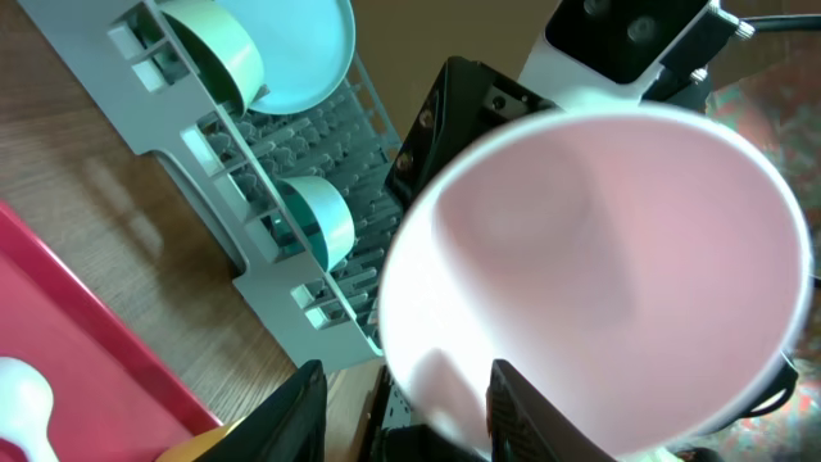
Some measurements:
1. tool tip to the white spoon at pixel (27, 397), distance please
29 cm
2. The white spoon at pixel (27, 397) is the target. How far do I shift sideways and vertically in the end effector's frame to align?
left by 23 cm / down by 13 cm
